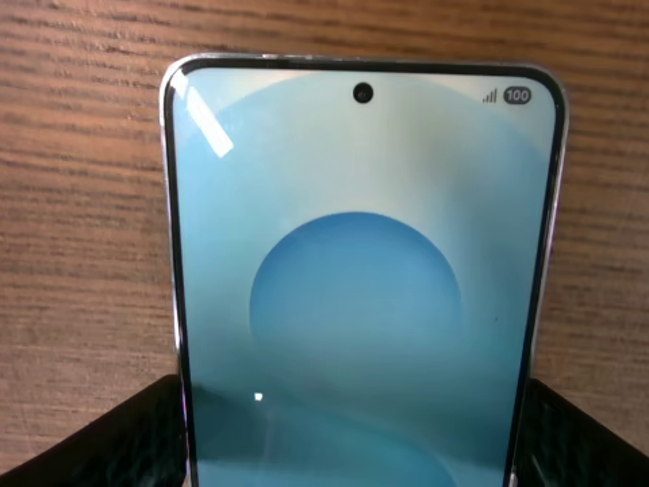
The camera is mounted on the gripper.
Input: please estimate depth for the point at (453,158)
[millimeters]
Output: Maybe 75 millimeters.
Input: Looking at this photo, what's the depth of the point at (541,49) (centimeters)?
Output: About 7.8 centimeters.
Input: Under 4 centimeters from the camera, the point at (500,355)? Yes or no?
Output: No
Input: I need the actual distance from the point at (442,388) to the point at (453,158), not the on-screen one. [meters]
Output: roughly 0.045 meters
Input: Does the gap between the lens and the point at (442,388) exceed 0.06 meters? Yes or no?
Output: Yes
